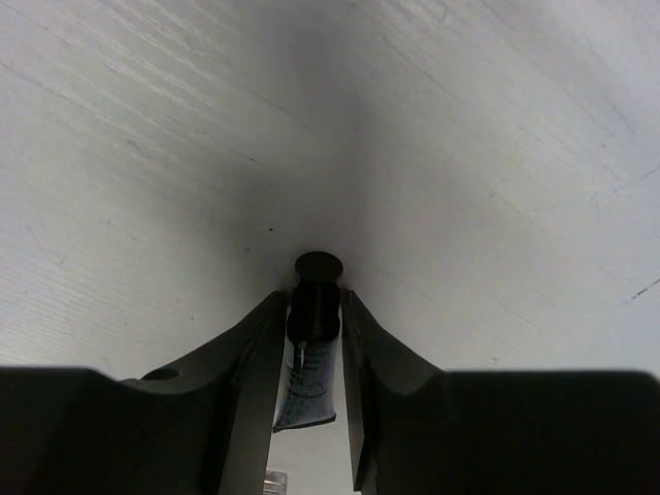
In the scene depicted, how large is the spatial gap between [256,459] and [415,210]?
3.20 inches

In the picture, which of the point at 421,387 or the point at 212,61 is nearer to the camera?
the point at 421,387

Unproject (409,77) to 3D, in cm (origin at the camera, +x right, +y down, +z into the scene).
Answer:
(2.0, -4.4, 10.0)

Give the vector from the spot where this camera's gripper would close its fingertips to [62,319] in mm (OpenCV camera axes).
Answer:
(-95, 8, 2)

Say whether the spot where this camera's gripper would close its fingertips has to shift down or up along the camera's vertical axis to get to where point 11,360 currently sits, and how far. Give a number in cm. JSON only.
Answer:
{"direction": "down", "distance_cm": 2.8}

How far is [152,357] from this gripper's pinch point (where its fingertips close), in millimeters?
75

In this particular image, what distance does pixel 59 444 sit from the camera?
32 mm

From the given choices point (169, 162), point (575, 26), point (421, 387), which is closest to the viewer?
point (421, 387)

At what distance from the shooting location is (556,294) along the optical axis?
148 millimetres

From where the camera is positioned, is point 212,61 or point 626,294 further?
point 626,294

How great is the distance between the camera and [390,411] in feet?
0.150

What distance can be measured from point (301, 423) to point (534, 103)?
5.17 inches

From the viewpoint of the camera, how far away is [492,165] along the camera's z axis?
0.115 m

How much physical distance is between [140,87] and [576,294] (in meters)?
0.157

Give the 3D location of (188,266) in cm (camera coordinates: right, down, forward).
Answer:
(-4.8, 0.4, 13.6)

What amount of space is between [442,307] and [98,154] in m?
0.123

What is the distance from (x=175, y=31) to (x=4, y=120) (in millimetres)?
54

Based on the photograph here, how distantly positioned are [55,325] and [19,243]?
1.55 inches

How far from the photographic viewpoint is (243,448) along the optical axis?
0.263 feet

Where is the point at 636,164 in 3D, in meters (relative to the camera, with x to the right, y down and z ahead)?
(0.088, -0.026, 0.115)

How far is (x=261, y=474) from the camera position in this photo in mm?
102

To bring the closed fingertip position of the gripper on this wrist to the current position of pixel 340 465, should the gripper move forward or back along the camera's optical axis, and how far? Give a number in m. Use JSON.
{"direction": "forward", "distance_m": 0.078}

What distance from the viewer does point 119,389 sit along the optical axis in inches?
1.57

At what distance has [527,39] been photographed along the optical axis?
0.094 meters

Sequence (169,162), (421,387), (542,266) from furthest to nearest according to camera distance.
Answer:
1. (542,266)
2. (169,162)
3. (421,387)

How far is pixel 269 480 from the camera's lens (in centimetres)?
23.1

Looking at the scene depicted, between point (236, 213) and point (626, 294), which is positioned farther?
point (626, 294)
